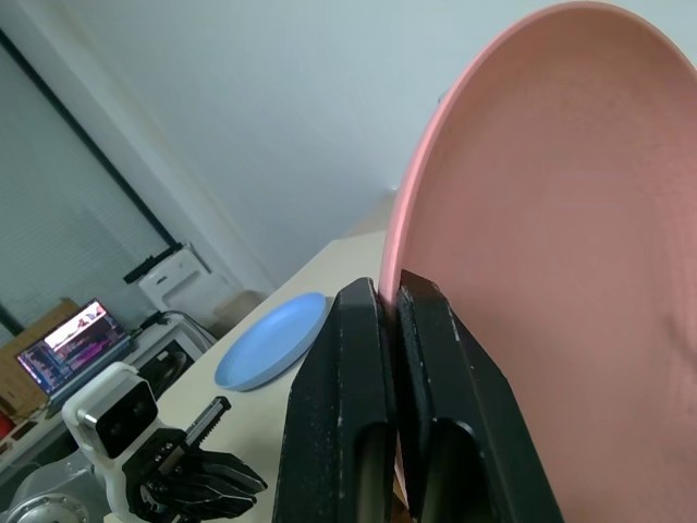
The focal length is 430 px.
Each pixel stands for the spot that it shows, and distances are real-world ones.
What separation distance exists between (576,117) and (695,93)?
0.168ft

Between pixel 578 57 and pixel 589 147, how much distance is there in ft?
0.106

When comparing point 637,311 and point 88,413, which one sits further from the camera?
point 88,413

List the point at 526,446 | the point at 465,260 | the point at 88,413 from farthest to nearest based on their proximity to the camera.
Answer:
the point at 88,413, the point at 465,260, the point at 526,446

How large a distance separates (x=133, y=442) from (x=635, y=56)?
0.333 meters

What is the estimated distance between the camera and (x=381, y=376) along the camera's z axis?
0.064m

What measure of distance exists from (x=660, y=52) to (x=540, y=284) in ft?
0.300

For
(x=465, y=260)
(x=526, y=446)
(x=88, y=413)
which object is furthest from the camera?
(x=88, y=413)

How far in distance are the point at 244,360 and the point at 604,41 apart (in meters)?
0.621

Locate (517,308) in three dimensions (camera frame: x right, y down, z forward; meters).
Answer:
(0.053, 0.015, 0.131)

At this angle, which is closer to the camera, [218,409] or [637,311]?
[637,311]

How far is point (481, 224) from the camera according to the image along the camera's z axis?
0.126m

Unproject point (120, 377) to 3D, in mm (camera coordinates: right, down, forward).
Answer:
(-148, 77, 283)

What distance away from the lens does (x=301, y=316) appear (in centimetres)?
66.9

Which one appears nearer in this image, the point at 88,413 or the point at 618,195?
the point at 618,195

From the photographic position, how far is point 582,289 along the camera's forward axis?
147 mm

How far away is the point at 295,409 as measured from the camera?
0.062m

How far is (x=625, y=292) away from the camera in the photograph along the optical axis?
159 mm

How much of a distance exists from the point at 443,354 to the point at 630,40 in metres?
0.137

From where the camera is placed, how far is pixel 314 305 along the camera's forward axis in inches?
26.25

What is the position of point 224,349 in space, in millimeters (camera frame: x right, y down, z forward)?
(-210, 157, 767)

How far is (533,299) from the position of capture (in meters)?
0.135

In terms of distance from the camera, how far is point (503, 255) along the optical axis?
0.131 metres
